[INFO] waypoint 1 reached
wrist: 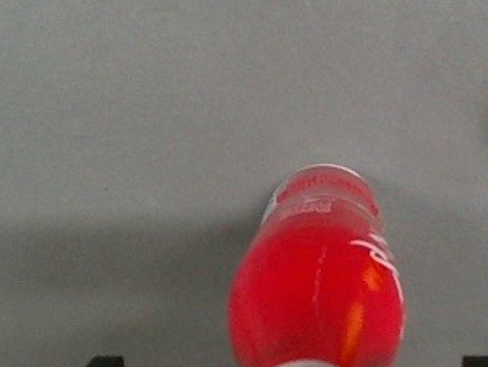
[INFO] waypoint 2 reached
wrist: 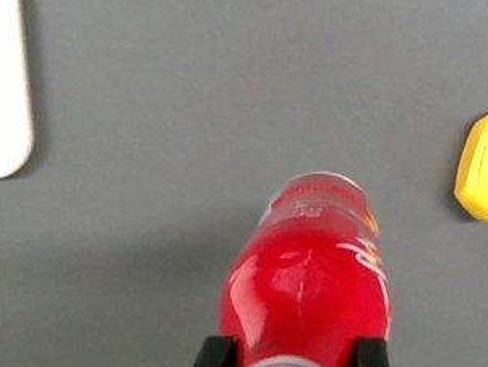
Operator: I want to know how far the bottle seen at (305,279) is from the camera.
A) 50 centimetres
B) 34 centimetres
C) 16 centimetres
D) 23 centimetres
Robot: C
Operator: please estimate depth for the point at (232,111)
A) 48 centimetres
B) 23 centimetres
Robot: A
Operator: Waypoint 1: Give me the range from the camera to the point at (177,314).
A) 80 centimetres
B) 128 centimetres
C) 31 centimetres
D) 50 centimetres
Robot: C
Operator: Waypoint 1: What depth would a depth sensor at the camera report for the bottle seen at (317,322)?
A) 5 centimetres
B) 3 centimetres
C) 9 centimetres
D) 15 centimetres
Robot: D
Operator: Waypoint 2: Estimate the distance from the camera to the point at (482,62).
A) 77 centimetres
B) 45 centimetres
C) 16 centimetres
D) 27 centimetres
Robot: B
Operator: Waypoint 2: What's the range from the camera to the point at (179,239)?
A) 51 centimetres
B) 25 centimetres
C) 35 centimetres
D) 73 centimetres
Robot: A
